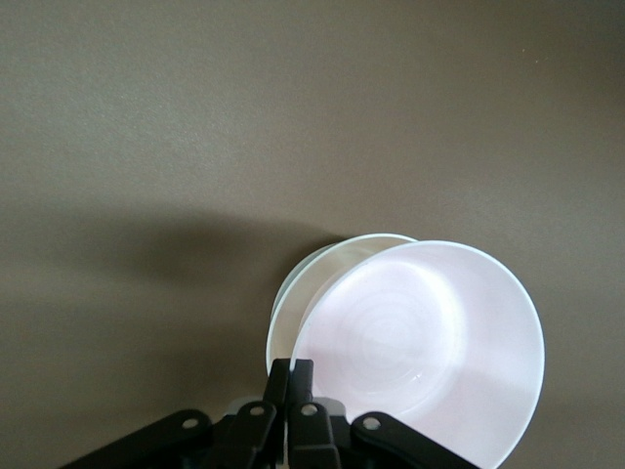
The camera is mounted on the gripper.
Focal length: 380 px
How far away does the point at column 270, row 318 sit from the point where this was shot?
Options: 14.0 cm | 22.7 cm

22.7 cm

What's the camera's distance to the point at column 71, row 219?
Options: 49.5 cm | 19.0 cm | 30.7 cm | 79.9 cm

19.0 cm

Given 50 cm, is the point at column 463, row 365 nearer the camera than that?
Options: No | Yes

Yes

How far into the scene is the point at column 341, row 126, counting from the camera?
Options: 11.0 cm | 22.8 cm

22.8 cm

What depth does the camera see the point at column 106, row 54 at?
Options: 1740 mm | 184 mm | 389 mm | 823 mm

184 mm

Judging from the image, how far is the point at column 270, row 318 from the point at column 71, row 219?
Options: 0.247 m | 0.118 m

0.118 m

